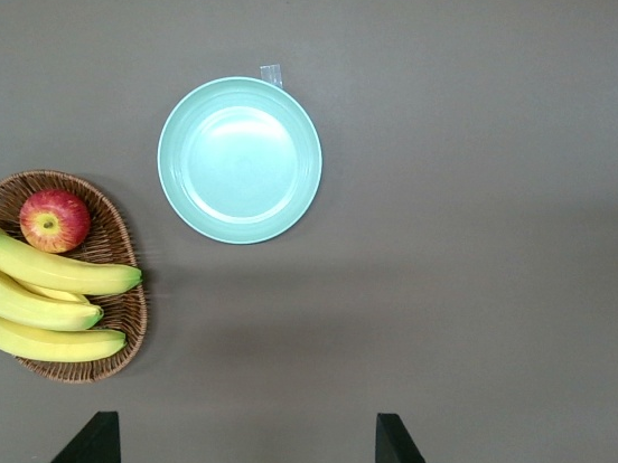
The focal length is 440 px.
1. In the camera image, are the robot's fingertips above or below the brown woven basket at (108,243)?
below
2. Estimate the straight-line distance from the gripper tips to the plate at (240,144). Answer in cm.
42.2
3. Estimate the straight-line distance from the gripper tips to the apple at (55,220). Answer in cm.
42.4
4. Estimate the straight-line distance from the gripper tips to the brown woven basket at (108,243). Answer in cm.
44.7
